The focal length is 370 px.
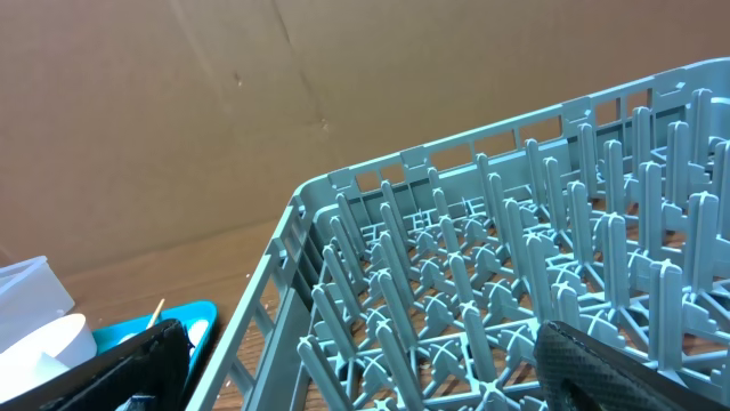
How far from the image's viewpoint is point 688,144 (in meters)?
0.300

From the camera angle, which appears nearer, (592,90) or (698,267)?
(698,267)

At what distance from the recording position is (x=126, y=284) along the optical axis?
0.644 meters

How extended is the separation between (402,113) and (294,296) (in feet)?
1.132

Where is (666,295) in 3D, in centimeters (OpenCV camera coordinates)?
(15.9, 4.7, 19.1)

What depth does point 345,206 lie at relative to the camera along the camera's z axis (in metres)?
0.438

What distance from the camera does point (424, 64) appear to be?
21.01 inches

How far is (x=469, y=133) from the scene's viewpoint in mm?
416

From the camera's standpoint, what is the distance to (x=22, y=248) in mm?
781

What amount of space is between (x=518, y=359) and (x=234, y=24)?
54.7 centimetres

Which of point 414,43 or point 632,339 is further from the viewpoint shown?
point 414,43

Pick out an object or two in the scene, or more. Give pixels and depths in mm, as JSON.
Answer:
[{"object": "rack", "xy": [513, 287], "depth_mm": 312}]

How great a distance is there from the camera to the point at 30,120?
2.107 feet

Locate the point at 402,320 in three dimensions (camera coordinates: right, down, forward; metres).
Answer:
(0.031, 0.089, 0.284)

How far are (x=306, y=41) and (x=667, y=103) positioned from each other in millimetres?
445

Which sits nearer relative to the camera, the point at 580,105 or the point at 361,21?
the point at 580,105

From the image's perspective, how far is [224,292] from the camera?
1.662ft

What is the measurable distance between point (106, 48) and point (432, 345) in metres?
0.638
